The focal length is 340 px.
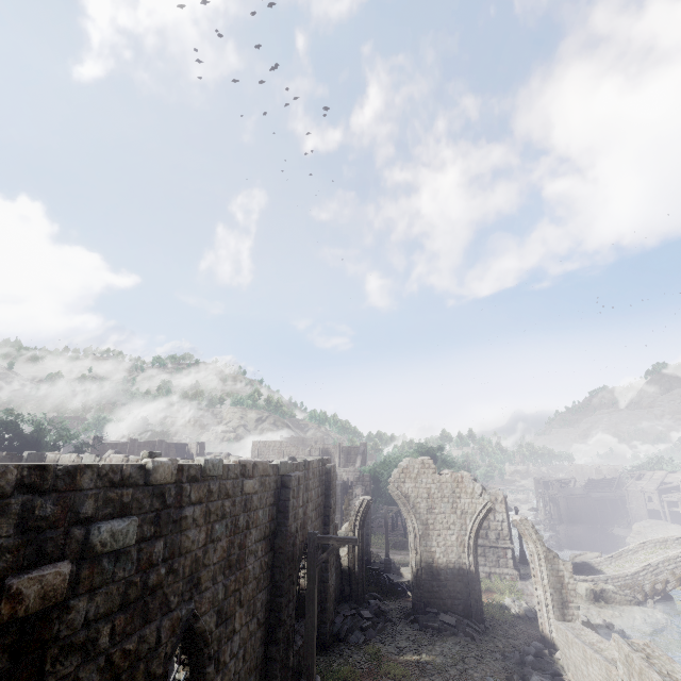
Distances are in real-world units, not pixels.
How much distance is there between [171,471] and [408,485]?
15960mm

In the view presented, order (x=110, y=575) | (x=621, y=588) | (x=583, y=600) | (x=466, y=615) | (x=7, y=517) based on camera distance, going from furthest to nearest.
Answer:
(x=621, y=588) → (x=583, y=600) → (x=466, y=615) → (x=110, y=575) → (x=7, y=517)

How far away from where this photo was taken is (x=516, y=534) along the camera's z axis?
63.6 meters

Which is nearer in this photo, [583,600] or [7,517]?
[7,517]

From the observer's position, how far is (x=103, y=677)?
4.57 meters

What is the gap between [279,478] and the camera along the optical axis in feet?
35.0

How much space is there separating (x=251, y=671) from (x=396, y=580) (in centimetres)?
1578

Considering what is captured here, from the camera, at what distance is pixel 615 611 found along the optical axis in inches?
882

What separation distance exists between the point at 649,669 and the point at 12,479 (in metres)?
11.5

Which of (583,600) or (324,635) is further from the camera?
(583,600)

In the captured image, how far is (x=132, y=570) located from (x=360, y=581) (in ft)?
54.8

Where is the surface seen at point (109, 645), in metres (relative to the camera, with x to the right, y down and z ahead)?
(-3.21, 4.22, 4.72)

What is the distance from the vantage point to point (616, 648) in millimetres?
8375

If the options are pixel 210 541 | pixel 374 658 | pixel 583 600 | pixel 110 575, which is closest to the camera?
pixel 110 575

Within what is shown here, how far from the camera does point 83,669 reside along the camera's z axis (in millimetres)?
4328

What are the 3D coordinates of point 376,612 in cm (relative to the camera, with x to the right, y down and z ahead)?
(182, 1387, 1738)

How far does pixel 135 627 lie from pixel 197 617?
1.58m

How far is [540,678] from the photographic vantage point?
11.4 meters

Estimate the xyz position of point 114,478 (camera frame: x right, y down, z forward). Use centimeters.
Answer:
(-332, 202, 500)

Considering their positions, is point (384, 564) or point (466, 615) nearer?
point (466, 615)

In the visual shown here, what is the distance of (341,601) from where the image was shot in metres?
17.6

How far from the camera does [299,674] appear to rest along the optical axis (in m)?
11.4

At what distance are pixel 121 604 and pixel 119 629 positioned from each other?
0.33 meters
